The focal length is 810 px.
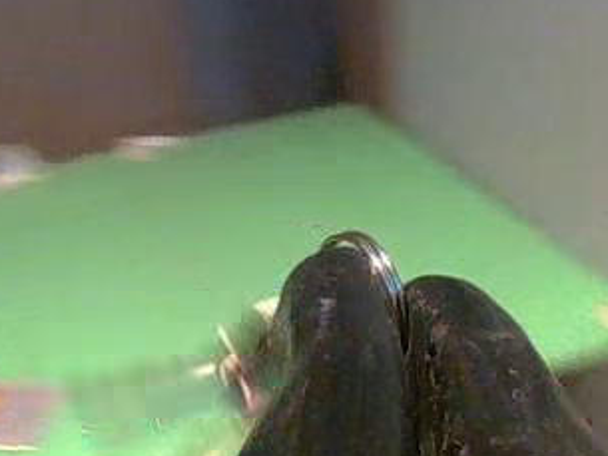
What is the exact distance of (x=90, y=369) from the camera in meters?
0.51

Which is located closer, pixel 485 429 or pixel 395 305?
pixel 485 429

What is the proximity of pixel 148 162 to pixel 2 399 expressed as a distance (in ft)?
1.25

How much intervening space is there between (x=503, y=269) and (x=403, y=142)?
0.851ft

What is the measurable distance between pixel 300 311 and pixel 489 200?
60.9cm

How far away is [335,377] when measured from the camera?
2.70 inches

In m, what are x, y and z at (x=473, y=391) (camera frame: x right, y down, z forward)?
(0.014, 0.014, 0.067)

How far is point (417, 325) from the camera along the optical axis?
8.1cm

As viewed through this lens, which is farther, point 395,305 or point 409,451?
point 395,305

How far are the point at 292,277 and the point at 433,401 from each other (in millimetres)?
28

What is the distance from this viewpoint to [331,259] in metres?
0.09

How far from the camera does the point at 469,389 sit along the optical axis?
0.220 ft

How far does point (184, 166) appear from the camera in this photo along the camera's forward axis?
815 millimetres

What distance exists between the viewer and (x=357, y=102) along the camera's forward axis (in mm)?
925

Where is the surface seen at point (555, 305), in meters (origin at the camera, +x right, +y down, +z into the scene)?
(0.167, 0.052, 0.528)

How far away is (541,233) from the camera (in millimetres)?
605
